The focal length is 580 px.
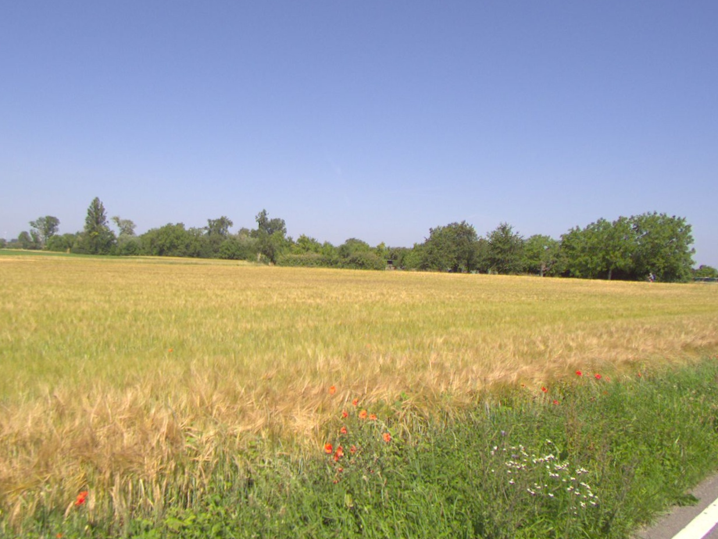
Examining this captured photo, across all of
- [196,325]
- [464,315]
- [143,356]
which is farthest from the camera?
[464,315]

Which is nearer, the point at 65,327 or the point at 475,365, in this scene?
the point at 475,365

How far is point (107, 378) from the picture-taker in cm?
642

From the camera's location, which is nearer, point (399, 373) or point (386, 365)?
point (399, 373)

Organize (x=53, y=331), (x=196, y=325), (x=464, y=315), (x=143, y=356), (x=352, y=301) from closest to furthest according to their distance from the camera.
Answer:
(x=143, y=356)
(x=53, y=331)
(x=196, y=325)
(x=464, y=315)
(x=352, y=301)

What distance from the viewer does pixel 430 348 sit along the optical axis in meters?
10.4

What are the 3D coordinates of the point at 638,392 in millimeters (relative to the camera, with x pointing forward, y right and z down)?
(7404, 3316, 1424)

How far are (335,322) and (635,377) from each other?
23.4 ft

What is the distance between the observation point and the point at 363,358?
8.38 metres

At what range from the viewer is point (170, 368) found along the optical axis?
6763 millimetres

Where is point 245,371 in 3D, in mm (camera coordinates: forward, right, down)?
(6487, -1309, 1127)

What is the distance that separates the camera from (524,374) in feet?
23.1

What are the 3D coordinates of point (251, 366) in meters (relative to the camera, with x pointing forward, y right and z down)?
(7.01, -1.34, 1.16)

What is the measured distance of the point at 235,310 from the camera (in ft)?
53.5

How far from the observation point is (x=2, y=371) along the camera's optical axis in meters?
6.79

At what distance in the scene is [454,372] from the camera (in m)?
7.41

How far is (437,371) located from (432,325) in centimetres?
831

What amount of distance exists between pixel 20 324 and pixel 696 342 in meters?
12.9

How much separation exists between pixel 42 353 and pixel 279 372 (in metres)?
4.35

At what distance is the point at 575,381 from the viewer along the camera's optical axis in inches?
282

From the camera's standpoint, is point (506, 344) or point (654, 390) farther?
point (506, 344)

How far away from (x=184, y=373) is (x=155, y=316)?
321 inches

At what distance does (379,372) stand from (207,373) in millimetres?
2040
